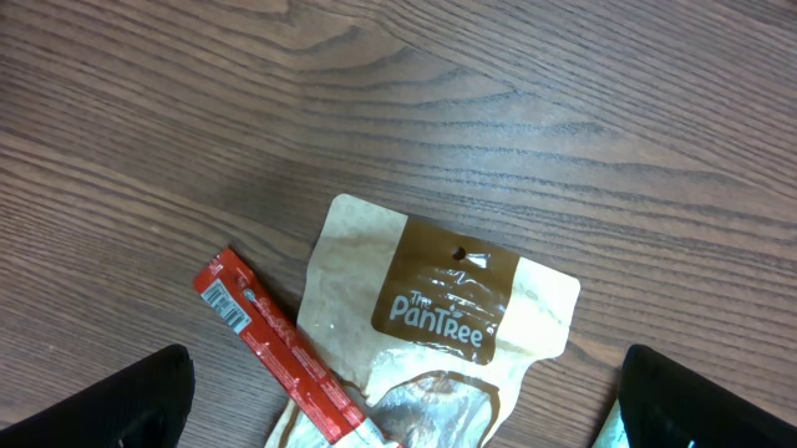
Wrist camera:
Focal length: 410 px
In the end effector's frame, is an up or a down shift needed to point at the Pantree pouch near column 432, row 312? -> down
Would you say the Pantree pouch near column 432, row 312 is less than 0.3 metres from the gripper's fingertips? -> yes
